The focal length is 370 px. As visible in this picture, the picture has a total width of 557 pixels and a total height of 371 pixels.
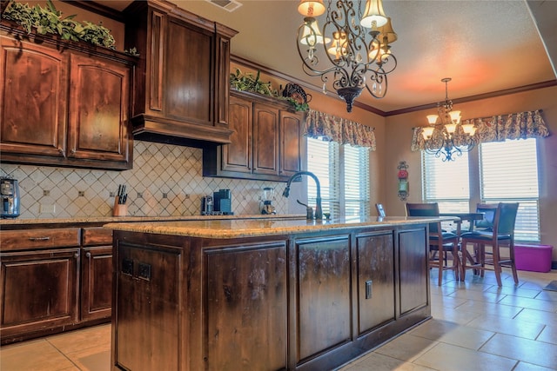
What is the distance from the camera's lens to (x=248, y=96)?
182 inches

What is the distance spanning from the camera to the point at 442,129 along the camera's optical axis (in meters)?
5.73

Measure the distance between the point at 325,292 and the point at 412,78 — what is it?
14.7 ft

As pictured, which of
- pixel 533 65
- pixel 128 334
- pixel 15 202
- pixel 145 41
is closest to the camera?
pixel 128 334

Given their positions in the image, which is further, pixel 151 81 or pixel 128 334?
pixel 151 81

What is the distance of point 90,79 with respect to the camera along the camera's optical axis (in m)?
3.31

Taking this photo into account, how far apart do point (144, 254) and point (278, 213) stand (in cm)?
353

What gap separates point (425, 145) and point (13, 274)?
21.0 ft

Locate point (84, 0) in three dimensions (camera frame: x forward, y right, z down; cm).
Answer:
(356, -187, -179)

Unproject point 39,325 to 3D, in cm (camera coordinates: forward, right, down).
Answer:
(281, -182, 107)

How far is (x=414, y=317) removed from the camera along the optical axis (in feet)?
10.1

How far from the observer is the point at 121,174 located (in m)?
3.81

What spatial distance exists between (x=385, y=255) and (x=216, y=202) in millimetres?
2389

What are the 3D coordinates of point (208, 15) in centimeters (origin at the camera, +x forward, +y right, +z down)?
(396, -75, -184)

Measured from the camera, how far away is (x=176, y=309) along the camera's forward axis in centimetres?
169

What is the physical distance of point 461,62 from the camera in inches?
199

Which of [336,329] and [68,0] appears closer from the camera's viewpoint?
[336,329]

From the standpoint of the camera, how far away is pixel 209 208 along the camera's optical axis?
446cm

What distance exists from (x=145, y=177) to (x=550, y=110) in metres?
6.11

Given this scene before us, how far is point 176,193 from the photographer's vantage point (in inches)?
169

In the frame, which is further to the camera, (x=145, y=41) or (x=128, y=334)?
(x=145, y=41)

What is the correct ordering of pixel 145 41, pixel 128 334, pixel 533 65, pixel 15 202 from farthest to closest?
1. pixel 533 65
2. pixel 145 41
3. pixel 15 202
4. pixel 128 334

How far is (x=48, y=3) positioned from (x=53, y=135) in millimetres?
1135
